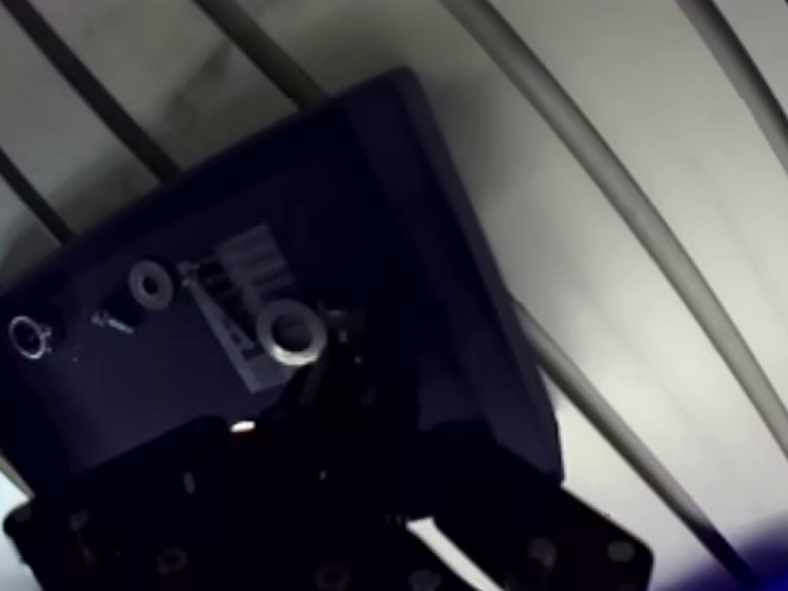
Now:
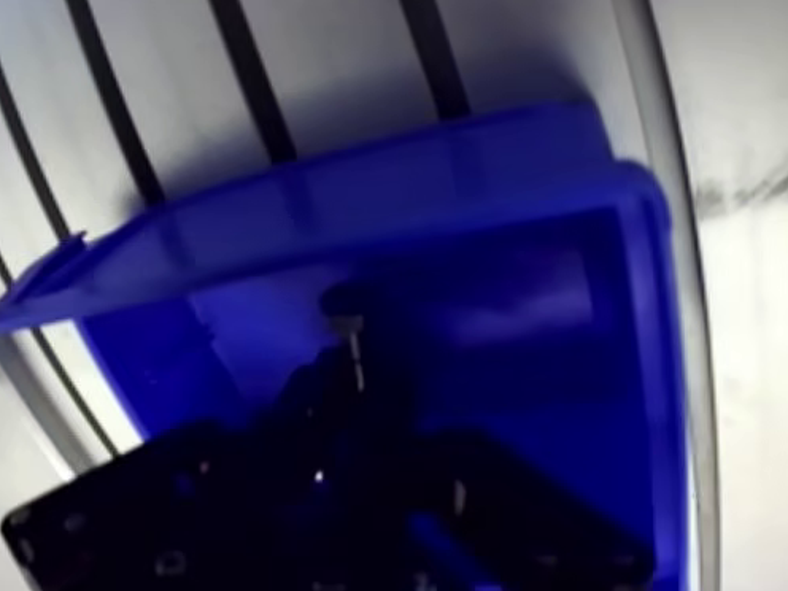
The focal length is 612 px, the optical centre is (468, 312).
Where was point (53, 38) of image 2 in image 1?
out of view
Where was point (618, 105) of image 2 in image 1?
out of view
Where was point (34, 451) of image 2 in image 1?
out of view
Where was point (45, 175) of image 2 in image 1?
out of view
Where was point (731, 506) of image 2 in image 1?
out of view
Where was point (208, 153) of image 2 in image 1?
out of view
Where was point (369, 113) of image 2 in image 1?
out of view
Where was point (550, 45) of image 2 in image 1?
out of view
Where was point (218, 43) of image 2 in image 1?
out of view
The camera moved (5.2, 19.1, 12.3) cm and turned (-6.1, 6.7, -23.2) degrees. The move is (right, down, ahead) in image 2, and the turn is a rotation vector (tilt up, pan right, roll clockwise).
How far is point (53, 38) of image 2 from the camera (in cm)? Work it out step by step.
Match in image 1: out of view, so can't triangulate
Estimated depth ~ 14.8 cm
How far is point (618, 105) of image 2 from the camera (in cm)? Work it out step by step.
Match in image 1: out of view, so can't triangulate
Estimated depth ~ 14.3 cm
